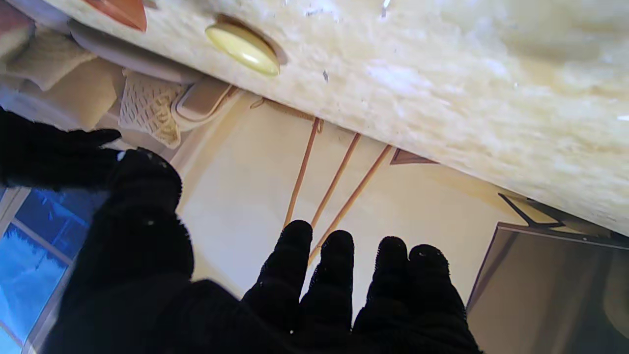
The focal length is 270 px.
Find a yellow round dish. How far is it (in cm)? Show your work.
Location: (242, 48)
Edge pixels: (211, 25), (279, 69)
Size in the image = sqrt((279 - 211)^2 + (69 - 25)^2) = 81 px
True size: about 9.3 cm
Distance = focal length * true size / size in the image = 270 * 9.3 / 81 = 31.0 cm
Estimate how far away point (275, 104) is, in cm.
65.9
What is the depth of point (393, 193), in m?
0.536
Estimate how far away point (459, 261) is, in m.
0.479
